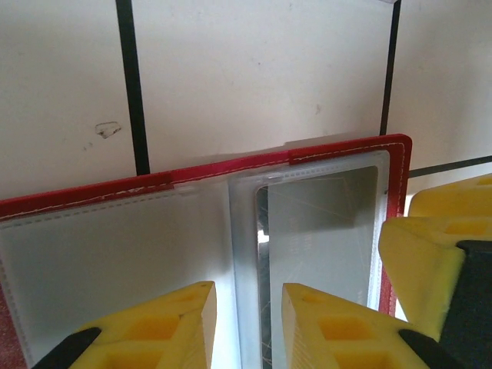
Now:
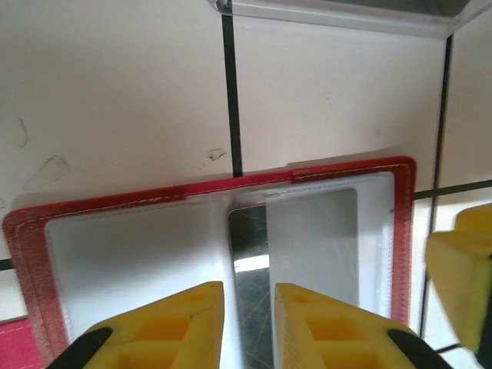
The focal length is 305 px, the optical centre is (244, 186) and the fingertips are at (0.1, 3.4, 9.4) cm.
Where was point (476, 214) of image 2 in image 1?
[435, 198]
